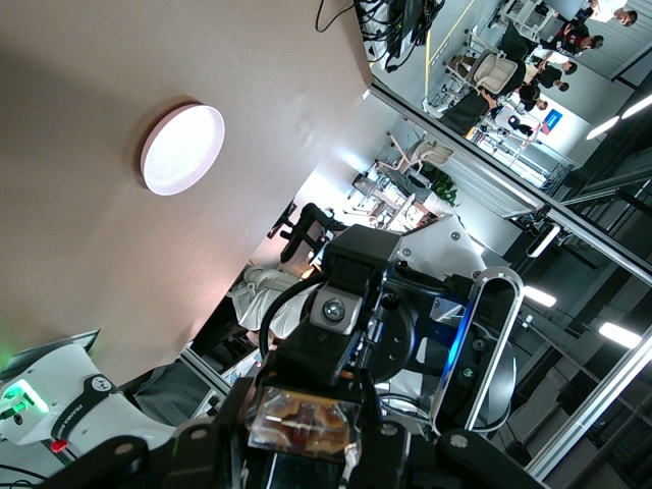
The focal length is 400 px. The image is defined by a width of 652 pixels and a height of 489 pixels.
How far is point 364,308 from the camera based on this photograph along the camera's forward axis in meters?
0.169

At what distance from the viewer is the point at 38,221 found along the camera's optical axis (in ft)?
1.823

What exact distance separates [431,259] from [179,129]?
1.844 ft

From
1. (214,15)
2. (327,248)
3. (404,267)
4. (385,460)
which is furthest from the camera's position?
(214,15)

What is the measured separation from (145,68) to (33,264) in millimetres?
342

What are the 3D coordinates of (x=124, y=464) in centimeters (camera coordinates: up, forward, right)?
(-5.6, 10.1, -5.3)

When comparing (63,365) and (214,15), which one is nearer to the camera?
(214,15)

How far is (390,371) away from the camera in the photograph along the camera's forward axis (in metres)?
0.248

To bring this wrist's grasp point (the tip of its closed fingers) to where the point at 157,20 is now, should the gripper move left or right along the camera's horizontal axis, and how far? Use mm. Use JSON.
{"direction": "left", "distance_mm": 216}

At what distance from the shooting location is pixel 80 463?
0.102 m

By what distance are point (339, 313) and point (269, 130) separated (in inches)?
34.55

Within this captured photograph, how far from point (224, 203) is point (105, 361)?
0.507m

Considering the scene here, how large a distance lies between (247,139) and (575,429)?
1175 mm

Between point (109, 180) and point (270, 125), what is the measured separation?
1.412ft

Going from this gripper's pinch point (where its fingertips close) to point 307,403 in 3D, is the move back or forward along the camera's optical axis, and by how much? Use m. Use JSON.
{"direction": "back", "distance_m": 0.034}

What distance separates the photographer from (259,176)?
3.543ft

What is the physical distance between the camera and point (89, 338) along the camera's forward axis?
86.6 centimetres

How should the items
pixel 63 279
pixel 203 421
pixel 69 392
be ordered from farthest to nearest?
pixel 69 392 → pixel 63 279 → pixel 203 421

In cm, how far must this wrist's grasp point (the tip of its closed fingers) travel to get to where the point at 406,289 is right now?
10.4

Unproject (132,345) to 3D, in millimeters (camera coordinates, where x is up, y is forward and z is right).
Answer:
(-269, 1087, -544)

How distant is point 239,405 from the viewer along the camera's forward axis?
13.6cm

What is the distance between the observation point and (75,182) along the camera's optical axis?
57.0 cm

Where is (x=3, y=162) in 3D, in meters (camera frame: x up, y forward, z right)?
(0.102, 0.463, -0.385)

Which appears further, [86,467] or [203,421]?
[203,421]

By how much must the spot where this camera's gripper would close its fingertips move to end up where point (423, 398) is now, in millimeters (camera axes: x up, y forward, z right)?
(-40, 104, 74)

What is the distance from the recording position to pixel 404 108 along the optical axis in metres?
1.289
